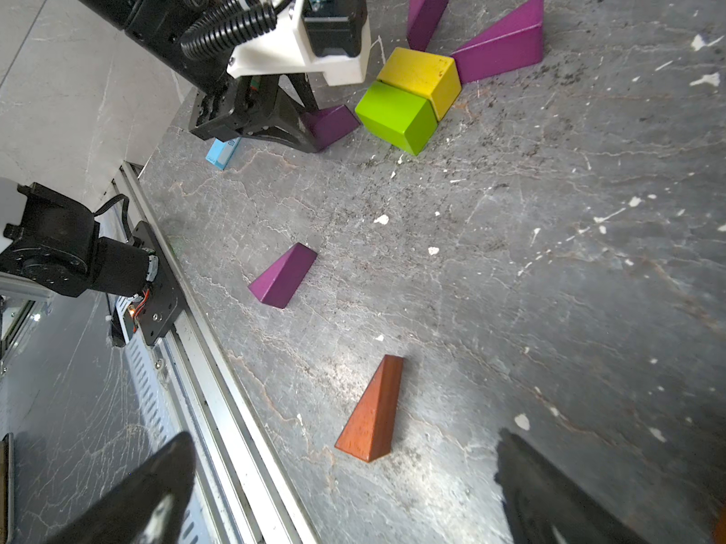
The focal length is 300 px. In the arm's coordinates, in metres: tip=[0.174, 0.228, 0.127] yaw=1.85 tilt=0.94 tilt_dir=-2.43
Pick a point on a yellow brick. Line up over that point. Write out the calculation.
Yellow brick: at (419, 77)
Going straight down, the gripper lands at: (445, 422)
Offset right in the picture ≈ 0.011 m (measured parallel to the ground, though from here the point appears left of the landing spot)
Offset up in the picture ≈ 0.228 m
Picture right, in the arm's axes = (cos(yaw), sin(yaw)) = (cos(1.85), sin(1.85)) = (-0.276, 0.961)
Picture up, in the arm's axes = (-sin(yaw), cos(yaw)) = (-0.961, -0.276)
Move = offset right × picture right + offset up × picture up = 0.011 × (-0.276, 0.961) + 0.228 × (-0.961, -0.276) = (-0.222, -0.052) m
Goal = tip + move = (0.174, 0.228) + (-0.222, -0.052) = (-0.048, 0.176) m
Distance to move = √((-0.222)² + (-0.052)²) = 0.228 m
Lined up before moving (within 0.02 m)? 0.228 ≥ 0.02, so no
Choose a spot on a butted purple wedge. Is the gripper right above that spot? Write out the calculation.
Butted purple wedge: at (501, 45)
Going straight down, the gripper lands at: (445, 422)
Offset right in the picture ≈ 0.068 m
Offset up in the picture ≈ 0.228 m
Picture right, in the arm's axes = (cos(yaw), sin(yaw)) = (cos(1.85), sin(1.85)) = (-0.276, 0.961)
Picture up, in the arm's axes = (-sin(yaw), cos(yaw)) = (-0.961, -0.276)
Move = offset right × picture right + offset up × picture up = 0.068 × (-0.276, 0.961) + 0.228 × (-0.961, -0.276) = (-0.238, 0.002) m
Goal = tip + move = (0.174, 0.228) + (-0.238, 0.002) = (-0.064, 0.230) m
Distance to move = √((-0.238)² + 0.002²) = 0.238 m
Lined up (within 0.02 m)? 0.238 ≥ 0.02, so no
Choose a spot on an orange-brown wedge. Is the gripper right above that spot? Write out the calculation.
Orange-brown wedge: at (375, 410)
Going straight down, the gripper lands at: (445, 422)
Offset right in the picture ≈ -0.034 m
Offset up in the picture ≈ 0.006 m
Picture right, in the arm's axes = (cos(yaw), sin(yaw)) = (cos(1.85), sin(1.85)) = (-0.276, 0.961)
Picture up, in the arm's axes = (-sin(yaw), cos(yaw)) = (-0.961, -0.276)
Move = offset right × picture right + offset up × picture up = -0.034 × (-0.276, 0.961) + 0.006 × (-0.961, -0.276) = (0.004, -0.034) m
Goal = tip + move = (0.174, 0.228) + (0.004, -0.034) = (0.178, 0.194) m
Distance to move = √(0.004² + (-0.034)²) = 0.034 m
Lined up (within 0.02 m)? 0.034 ≥ 0.02, so no
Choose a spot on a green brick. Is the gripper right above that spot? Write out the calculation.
Green brick: at (396, 114)
Going straight down, the gripper lands at: (445, 422)
Offset right in the picture ≈ -0.009 m
Offset up in the picture ≈ 0.204 m
Picture right, in the arm's axes = (cos(yaw), sin(yaw)) = (cos(1.85), sin(1.85)) = (-0.276, 0.961)
Picture up, in the arm's axes = (-sin(yaw), cos(yaw)) = (-0.961, -0.276)
Move = offset right × picture right + offset up × picture up = -0.009 × (-0.276, 0.961) + 0.204 × (-0.961, -0.276) = (-0.194, -0.065) m
Goal = tip + move = (0.174, 0.228) + (-0.194, -0.065) = (-0.020, 0.163) m
Distance to move = √((-0.194)² + (-0.065)²) = 0.205 m
Lined up (within 0.02 m)? 0.205 ≥ 0.02, so no
